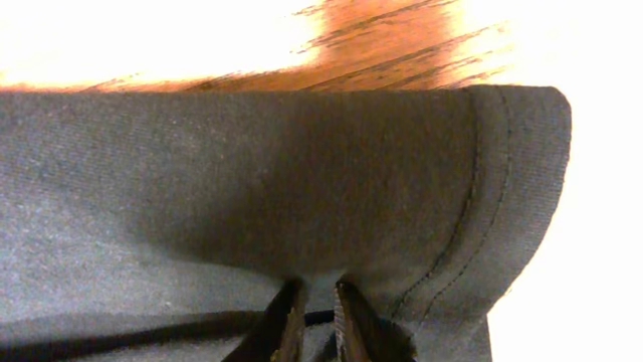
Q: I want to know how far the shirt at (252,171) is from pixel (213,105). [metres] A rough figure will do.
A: 0.02 metres
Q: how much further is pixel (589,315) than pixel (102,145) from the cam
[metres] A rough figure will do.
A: 0.04 metres
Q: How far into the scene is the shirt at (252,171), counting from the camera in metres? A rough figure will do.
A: 0.08 metres
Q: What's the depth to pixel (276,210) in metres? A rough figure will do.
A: 0.09 metres
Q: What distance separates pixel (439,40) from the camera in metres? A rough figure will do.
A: 0.08 metres
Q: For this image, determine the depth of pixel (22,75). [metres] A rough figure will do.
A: 0.08 metres
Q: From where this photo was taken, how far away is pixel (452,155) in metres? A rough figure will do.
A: 0.08 metres
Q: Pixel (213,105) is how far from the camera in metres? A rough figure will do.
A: 0.08 metres
